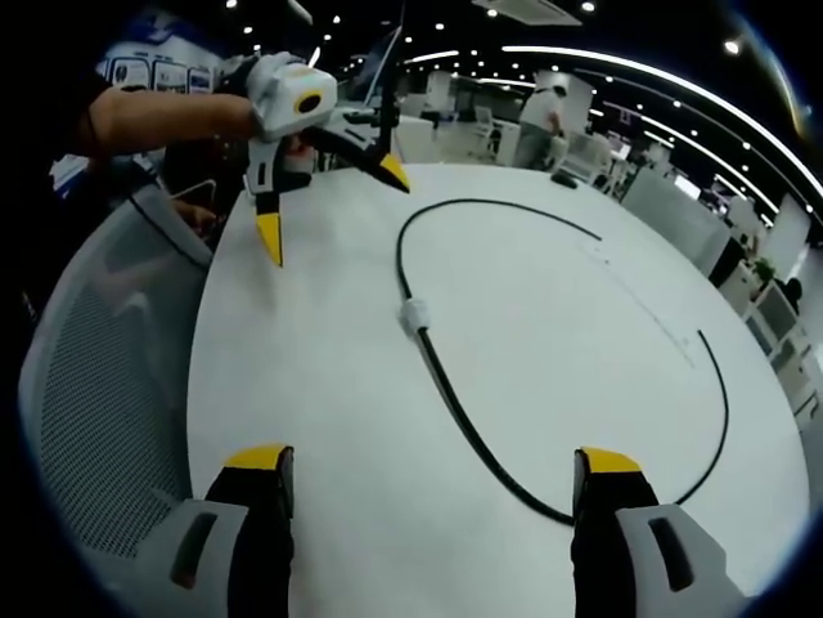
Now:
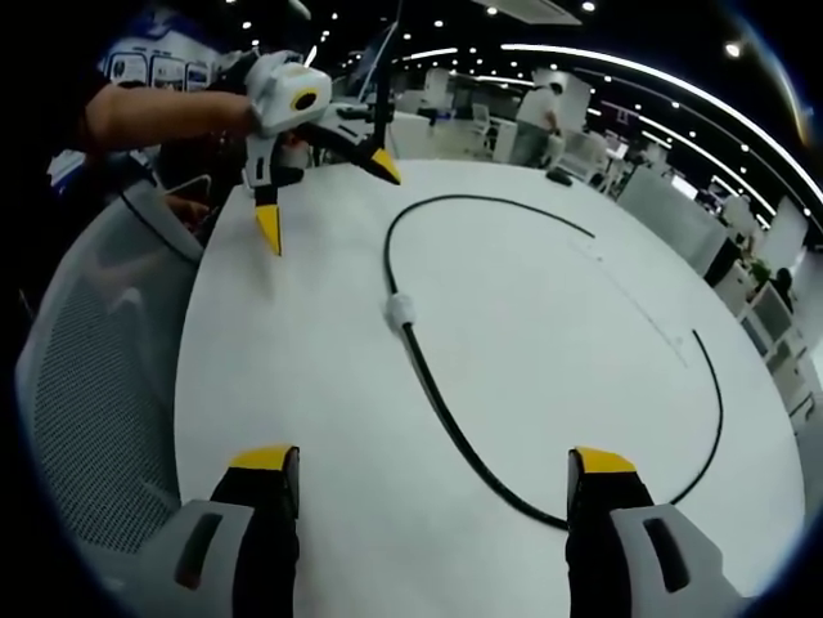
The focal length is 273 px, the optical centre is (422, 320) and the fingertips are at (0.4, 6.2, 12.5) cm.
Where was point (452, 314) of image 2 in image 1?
[465, 318]
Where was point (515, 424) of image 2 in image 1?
[527, 425]
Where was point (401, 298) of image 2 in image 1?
[416, 302]
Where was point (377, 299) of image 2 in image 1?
[391, 304]
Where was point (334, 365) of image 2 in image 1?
[349, 370]
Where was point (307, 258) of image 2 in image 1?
[315, 265]
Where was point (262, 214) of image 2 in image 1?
[263, 222]
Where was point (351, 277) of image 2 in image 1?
[363, 283]
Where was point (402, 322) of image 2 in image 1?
[417, 327]
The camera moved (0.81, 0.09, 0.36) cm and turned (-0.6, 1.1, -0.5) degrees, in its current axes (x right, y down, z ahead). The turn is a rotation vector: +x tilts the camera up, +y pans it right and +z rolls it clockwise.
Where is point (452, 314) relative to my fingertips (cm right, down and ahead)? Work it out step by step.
In image 1: (465, 318)
Lens distortion: small
With the camera's turn undone = (465, 318) rotated by (0.6, -1.1, 0.5) degrees = (460, 316)
Shift in x = 460 - 452 = 8 px, too small to triangulate
Depth by eye ≈ 26.2 cm
Right of the camera = (x - centre x) × depth / focal length = (452 - 422) × 26.2 / 273 = 2.9 cm
Down from the camera = (y - centre y) × depth / focal length = (314 - 320) × 26.2 / 273 = -0.6 cm
From the fingertips = (right, down, depth) - fingertips = (2.9, -0.6, 26.2) - (0.4, 6.2, 12.5) = (2.5, -6.8, 13.7) cm
Between the fingers? no
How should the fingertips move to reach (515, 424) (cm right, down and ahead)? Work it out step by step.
In image 1: (527, 425)
Lens distortion: too large to triangulate
Depth by eye ≈ 19.0 cm
Right of the camera ≈ 7.1 cm
Down from the camera ≈ 8.0 cm
From the fingertips = (right, down, depth) - fingertips = (7.1, 8.0, 19.0) - (0.4, 6.2, 12.5) = (6.7, 1.8, 6.5) cm
Between the fingers? no
